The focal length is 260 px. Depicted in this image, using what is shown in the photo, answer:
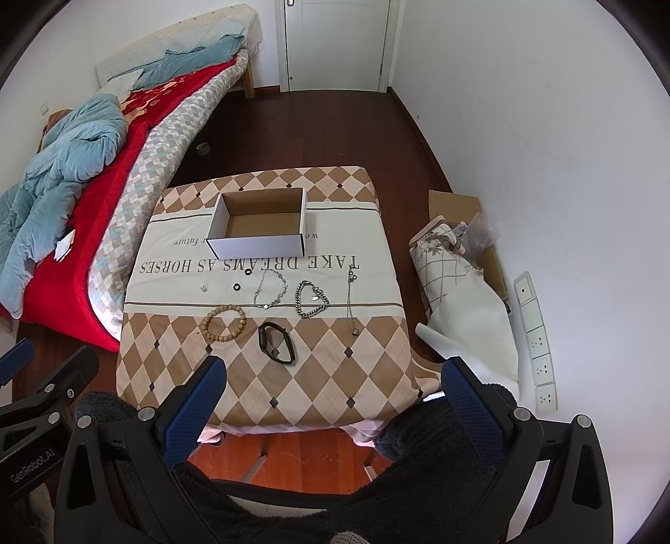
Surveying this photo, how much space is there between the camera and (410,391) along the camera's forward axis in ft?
1.27

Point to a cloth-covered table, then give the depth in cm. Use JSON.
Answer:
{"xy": [335, 368], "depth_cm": 40.2}

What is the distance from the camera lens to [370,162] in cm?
131.0

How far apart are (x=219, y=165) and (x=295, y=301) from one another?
1.25m

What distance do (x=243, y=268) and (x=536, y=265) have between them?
2.671 feet

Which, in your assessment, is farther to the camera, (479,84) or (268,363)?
(479,84)

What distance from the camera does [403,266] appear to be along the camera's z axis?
1.02m

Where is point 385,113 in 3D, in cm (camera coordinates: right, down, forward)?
(39.9, -130.0, 162.4)

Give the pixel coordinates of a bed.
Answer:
(84, 168)

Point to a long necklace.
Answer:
(351, 301)

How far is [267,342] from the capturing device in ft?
1.37

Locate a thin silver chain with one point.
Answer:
(270, 289)

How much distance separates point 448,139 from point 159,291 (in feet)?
4.46

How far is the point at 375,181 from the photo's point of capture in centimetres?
124.2

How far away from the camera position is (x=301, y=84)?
1.74 m

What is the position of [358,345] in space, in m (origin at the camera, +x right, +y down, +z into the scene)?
(0.042, 0.101, 0.420)

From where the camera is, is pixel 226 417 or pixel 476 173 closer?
pixel 226 417

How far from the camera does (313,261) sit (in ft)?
1.60

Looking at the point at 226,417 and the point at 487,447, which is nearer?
the point at 487,447

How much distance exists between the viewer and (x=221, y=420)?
354 millimetres

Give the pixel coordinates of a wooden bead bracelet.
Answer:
(224,323)

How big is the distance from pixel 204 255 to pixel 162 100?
3.920 feet

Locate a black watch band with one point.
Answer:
(277, 343)
